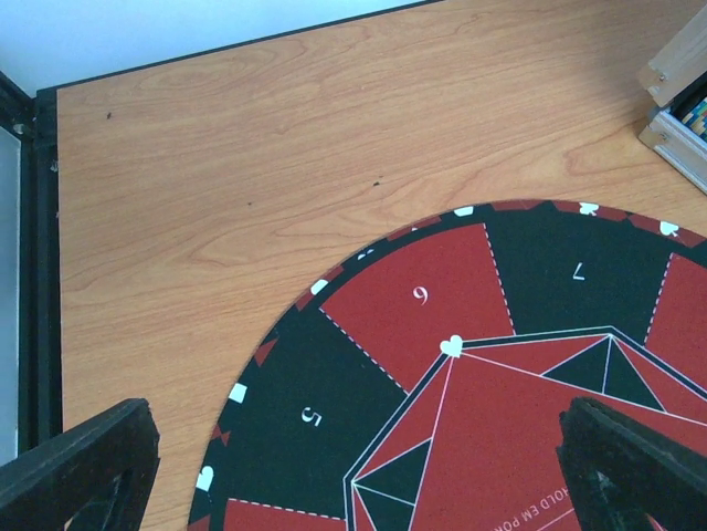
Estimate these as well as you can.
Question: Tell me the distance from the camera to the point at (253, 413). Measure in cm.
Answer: 29.8 centimeters.

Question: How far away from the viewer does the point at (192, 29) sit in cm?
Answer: 40.0 centimeters.

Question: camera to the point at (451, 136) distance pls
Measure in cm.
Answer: 36.3 centimeters.

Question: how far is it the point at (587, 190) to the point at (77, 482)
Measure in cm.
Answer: 37.0 centimeters.

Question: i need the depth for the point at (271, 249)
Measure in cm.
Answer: 33.9 centimeters.

